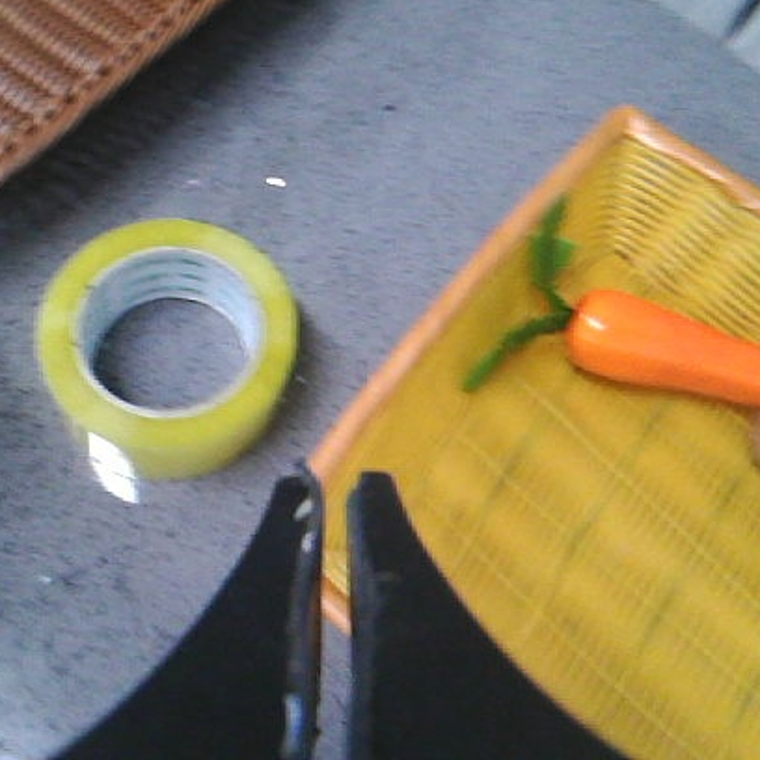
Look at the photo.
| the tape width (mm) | 111 |
